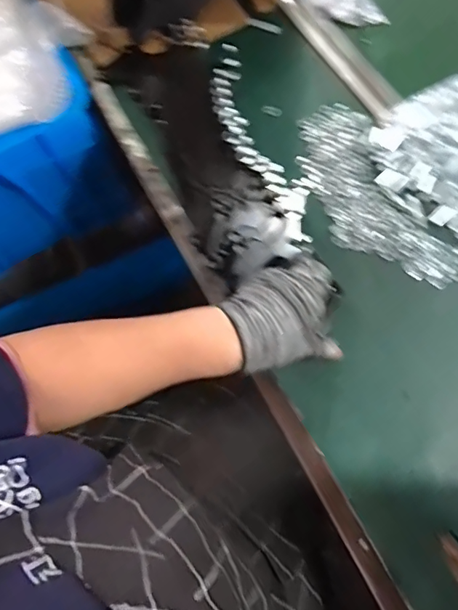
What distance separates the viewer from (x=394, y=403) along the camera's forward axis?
477 mm

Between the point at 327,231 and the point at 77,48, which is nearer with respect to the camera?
the point at 327,231

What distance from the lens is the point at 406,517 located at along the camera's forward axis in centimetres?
44.9

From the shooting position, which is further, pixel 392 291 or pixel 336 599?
pixel 336 599

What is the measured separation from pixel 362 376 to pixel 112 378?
0.803 feet

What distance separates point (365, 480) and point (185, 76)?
50.6cm

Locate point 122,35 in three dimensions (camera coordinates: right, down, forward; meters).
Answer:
(-0.144, -0.368, 0.606)

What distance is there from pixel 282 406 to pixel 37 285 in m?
0.71

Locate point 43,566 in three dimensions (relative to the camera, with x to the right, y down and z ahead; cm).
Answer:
(-8.6, 11.9, 24.4)

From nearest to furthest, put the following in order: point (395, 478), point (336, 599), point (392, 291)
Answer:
point (395, 478)
point (392, 291)
point (336, 599)

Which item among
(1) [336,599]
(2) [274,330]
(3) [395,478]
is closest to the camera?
(2) [274,330]

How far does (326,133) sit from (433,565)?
1.478 feet

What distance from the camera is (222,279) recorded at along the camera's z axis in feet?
1.72

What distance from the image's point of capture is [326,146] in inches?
21.81

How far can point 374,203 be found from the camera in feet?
1.71

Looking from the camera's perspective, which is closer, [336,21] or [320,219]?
[320,219]

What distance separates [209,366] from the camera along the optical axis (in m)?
0.40

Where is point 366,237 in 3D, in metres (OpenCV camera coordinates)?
(0.152, -0.078, 0.514)

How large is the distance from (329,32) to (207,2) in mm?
173

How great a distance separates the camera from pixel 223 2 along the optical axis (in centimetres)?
60.2

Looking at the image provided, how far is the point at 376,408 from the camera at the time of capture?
1.566 feet

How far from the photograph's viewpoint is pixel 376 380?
0.48 m

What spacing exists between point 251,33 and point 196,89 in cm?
12.6
